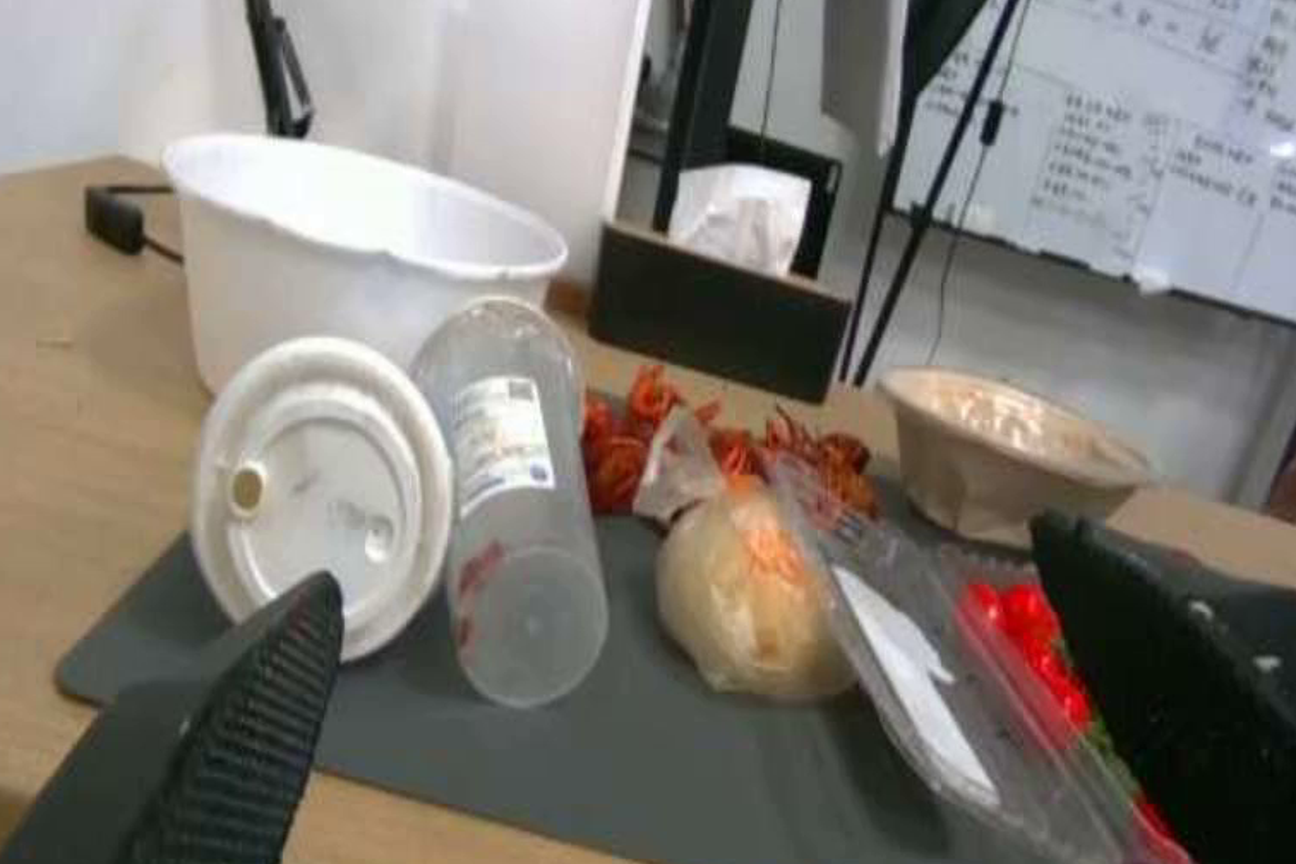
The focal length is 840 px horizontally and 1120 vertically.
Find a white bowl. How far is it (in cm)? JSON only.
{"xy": [261, 237], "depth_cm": 37.2}
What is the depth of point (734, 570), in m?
0.340
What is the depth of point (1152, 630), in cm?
9.1
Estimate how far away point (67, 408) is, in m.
0.395
